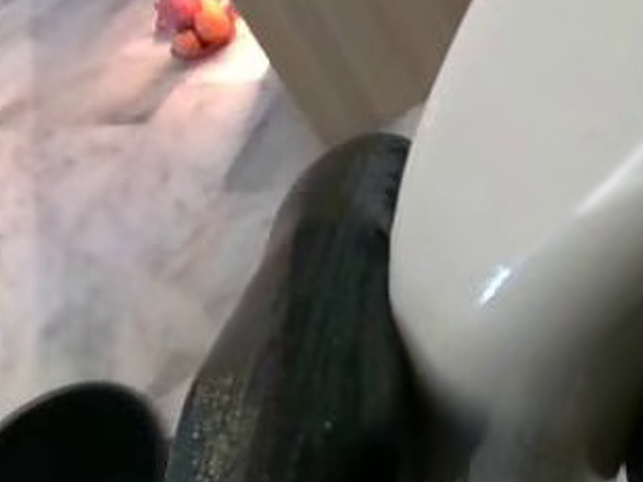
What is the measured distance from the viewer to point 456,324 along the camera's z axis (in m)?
0.060

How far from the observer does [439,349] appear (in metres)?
0.062

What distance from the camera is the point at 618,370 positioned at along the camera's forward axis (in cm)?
6.1

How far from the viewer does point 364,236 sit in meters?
0.071

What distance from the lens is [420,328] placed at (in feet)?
0.207

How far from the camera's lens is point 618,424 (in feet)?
0.219

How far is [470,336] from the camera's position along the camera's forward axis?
60 mm

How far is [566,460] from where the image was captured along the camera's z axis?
6.8cm

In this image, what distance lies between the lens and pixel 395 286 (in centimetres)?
6.6
